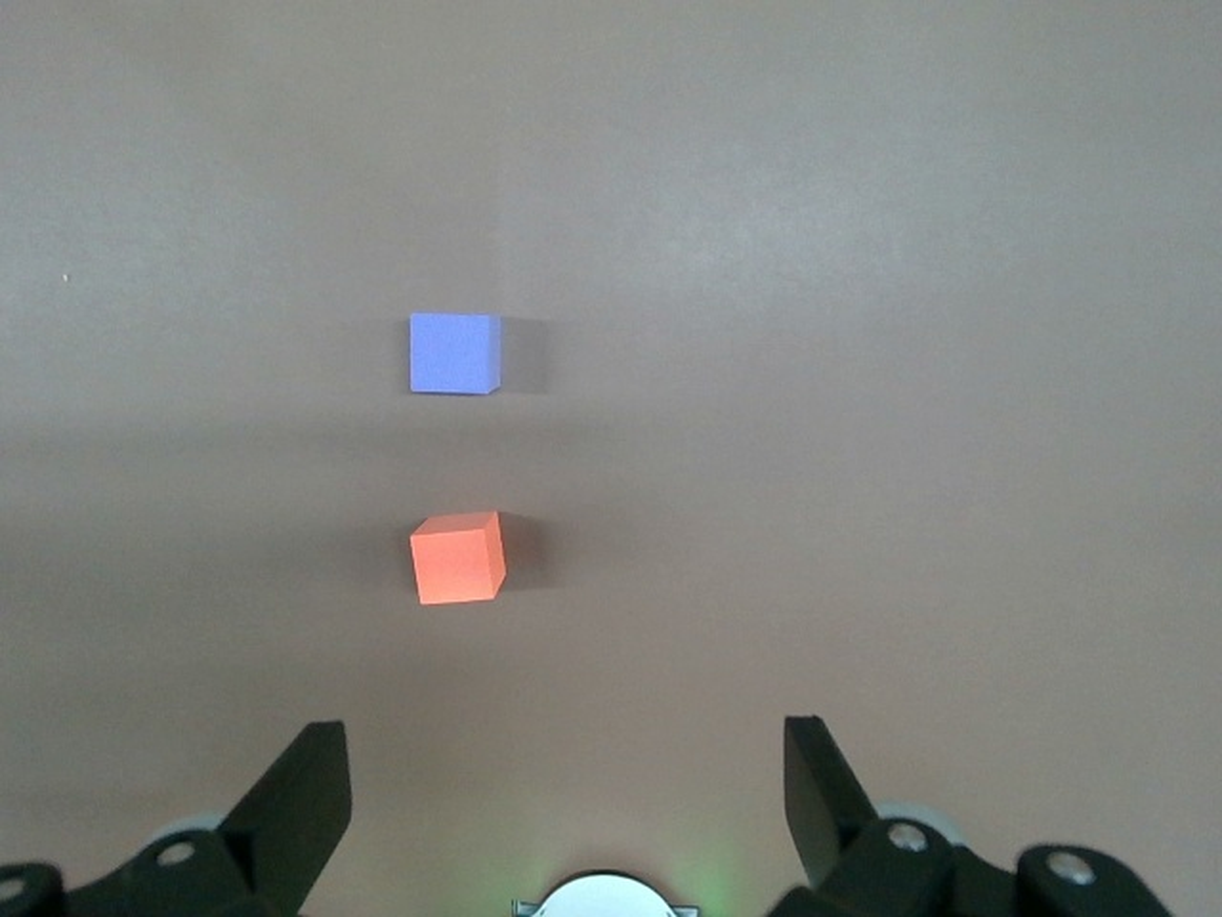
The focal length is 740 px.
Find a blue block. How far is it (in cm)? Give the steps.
Position in the image: (455, 348)
Edge pixels: (411, 354), (499, 354)
Span in the image = 499 − 411 = 88 px
True span ≈ 6.7 cm
Depth = focal length × true span ÷ span in the image = 740 × 6.7 ÷ 88 = 56.3 cm
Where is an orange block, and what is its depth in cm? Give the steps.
Position in the image: (455, 549)
Edge pixels: (453, 514), (463, 600)
Span in the image = √((463 − 453)² + (600 − 514)²) = 87 px
True span ≈ 7.3 cm
Depth = focal length × true span ÷ span in the image = 740 × 7.3 ÷ 87 = 62.1 cm
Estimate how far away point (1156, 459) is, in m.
0.627
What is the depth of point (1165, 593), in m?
0.650
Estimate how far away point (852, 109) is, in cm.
57.9
